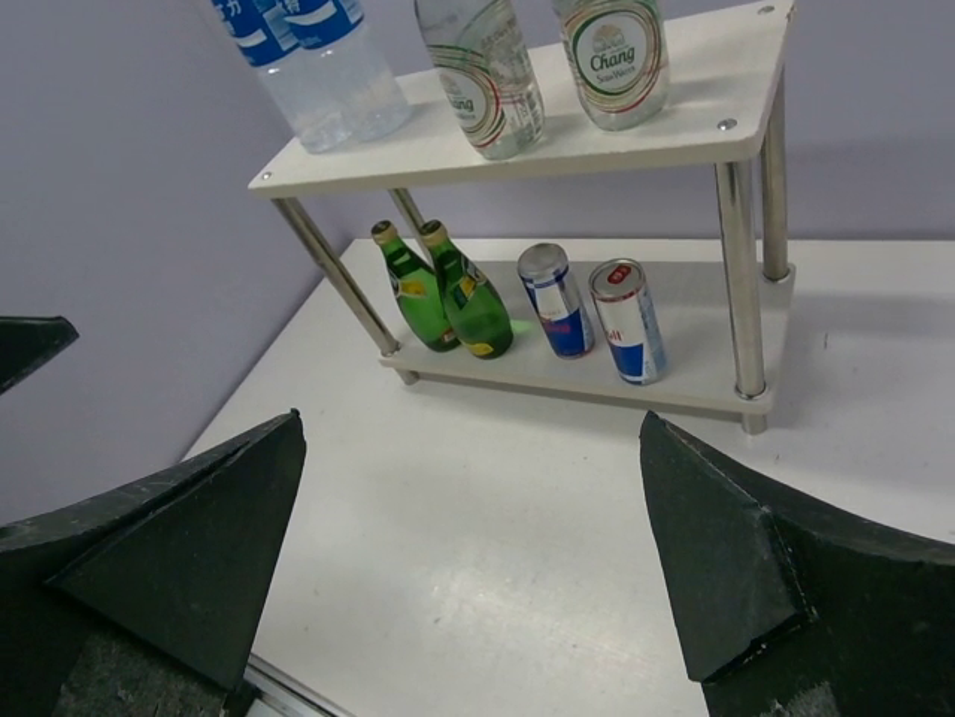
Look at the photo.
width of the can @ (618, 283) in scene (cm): 4.7
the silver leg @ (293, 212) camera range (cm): 63.7
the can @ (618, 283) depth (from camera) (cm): 53.6
